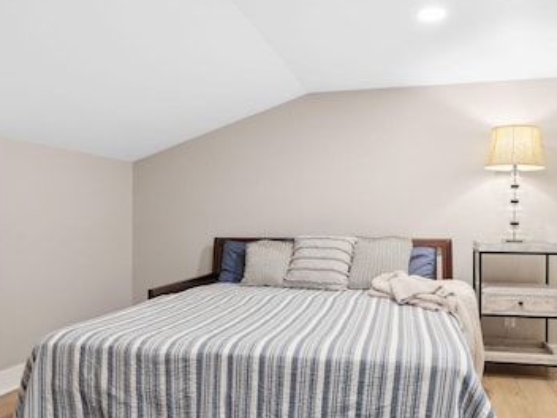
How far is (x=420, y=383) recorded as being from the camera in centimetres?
159

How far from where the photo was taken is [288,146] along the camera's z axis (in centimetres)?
412

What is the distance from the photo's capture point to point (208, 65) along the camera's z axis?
317 cm

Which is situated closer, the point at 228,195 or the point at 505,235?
the point at 505,235

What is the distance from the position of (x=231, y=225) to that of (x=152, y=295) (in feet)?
3.65

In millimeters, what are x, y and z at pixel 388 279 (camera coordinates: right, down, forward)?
(742, 471, 3045)

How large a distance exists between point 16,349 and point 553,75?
429 centimetres

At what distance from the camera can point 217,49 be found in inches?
118

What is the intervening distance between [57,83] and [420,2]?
6.72 feet

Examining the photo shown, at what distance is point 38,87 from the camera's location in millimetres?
2815

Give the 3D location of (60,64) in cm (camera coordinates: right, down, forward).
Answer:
(-113, -76, 266)

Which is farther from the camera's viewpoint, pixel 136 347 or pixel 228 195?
pixel 228 195

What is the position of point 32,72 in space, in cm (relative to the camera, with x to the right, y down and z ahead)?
(-127, -71, 265)

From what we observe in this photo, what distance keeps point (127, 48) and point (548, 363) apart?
3.29m

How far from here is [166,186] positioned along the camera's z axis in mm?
4448

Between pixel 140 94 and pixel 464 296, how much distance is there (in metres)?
2.46

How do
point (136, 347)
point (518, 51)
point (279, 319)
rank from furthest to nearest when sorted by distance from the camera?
point (518, 51), point (279, 319), point (136, 347)

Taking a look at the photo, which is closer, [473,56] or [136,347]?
[136,347]

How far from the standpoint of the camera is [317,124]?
4.06 meters

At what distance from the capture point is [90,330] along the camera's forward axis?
212 centimetres

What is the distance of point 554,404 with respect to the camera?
256 centimetres

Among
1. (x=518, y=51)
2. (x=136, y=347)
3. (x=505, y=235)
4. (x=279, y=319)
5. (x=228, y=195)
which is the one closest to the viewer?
(x=136, y=347)

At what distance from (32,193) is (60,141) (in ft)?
1.39
